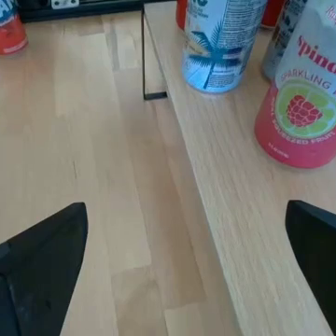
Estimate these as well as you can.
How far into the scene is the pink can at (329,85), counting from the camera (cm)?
about 16.7cm
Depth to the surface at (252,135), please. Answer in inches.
about 9.6in
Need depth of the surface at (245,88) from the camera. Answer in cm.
about 27.3cm
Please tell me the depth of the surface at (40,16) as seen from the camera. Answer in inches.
about 21.5in
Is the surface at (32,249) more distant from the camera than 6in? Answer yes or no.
no
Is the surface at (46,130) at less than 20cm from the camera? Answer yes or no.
no
